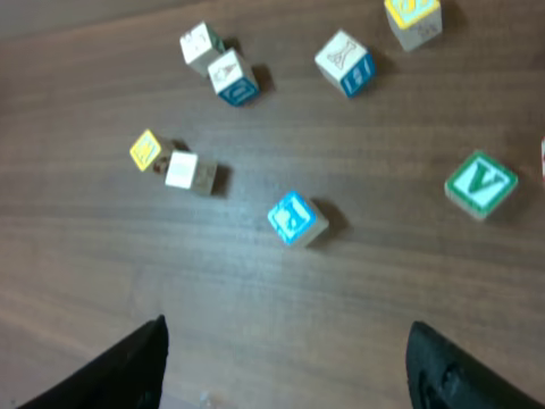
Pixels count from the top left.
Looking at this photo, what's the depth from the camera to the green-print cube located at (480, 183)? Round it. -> Approximately 22 centimetres.
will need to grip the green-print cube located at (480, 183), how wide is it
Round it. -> Approximately 3 centimetres.
